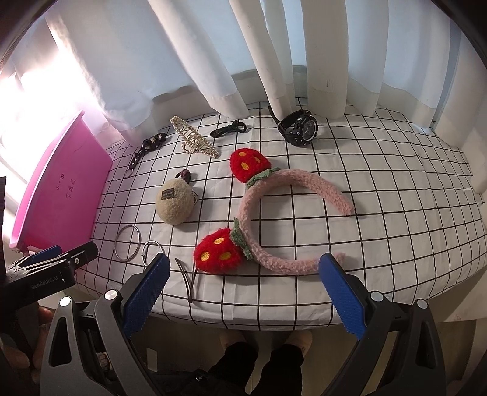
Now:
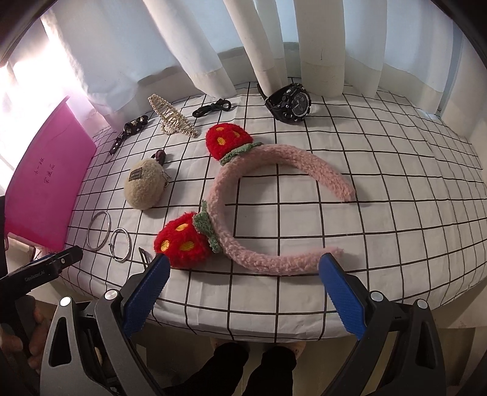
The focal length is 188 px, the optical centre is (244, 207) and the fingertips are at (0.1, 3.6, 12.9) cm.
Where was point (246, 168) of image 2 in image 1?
[266, 189]
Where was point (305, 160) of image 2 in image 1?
[314, 183]
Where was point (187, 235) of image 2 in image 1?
[226, 247]
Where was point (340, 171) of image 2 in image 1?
[342, 189]
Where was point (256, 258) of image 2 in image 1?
[281, 263]
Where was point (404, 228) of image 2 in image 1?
[394, 234]
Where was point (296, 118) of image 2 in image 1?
[305, 142]
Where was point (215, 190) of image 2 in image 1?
[244, 209]
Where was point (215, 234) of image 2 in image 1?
[248, 246]
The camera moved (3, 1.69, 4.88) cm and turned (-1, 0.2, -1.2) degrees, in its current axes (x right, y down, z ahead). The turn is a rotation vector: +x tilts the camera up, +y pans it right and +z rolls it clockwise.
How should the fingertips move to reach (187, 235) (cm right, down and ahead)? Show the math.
In image 1: (226, 247)
Lens distortion: small
With the camera's turn undone = (226, 247) rotated by (1, -0.2, 1.2) degrees = (225, 243)
Disparity in x = 225 - 187 = 38 px
Pixels from centre = 225 - 244 = -19 px
Depth = (focal length · move right - pixels from centre · move ahead) / disparity = (188 · 3 - (-19) · 4.88) / 38 = (564 - (-92.72)) / 38 = 656.72 / 38 = 17.3 cm
Right of the camera ≈ -5.4 cm
Down from the camera ≈ 2.6 cm
Offset = (right, down, depth) - fingertips = (-5.4, 2.6, 17.3) - (0.1, 3.6, 12.9) = (-5.5, -1.0, 4.4) cm
Between the fingers? no
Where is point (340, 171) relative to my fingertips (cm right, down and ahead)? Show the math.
In image 1: (342, 189)
Lens distortion: too large to triangulate
Depth ≈ 21.1 cm
Right of the camera ≈ 12.0 cm
Down from the camera ≈ -4.6 cm
Offset = (right, down, depth) - fingertips = (12.0, -4.6, 21.1) - (0.1, 3.6, 12.9) = (11.9, -8.2, 8.2) cm
Between the fingers? no
